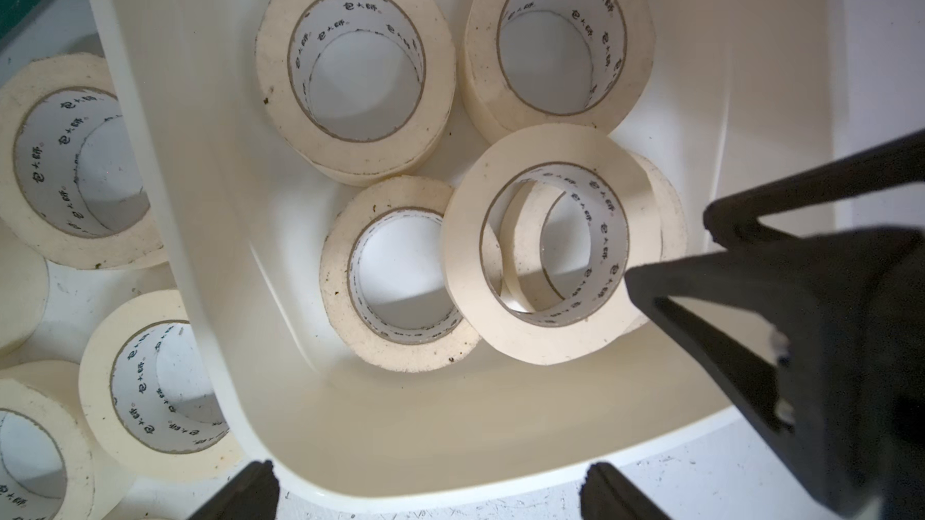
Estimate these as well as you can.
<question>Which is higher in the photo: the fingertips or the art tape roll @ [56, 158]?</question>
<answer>In the photo, the art tape roll @ [56, 158] appears higher than the fingertips.</answer>
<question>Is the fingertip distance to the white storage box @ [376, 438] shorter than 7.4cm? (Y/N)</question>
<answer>N.</answer>
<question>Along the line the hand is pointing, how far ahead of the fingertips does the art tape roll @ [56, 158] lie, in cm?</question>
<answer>Around 16.7cm to go.</answer>
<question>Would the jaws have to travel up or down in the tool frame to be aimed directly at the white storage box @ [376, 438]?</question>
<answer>You'd move down.</answer>
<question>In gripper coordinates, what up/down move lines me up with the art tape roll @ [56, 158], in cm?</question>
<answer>The gripper should go 5.7cm up.</answer>
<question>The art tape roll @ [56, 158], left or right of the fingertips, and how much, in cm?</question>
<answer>Roughly 23.7cm left.</answer>
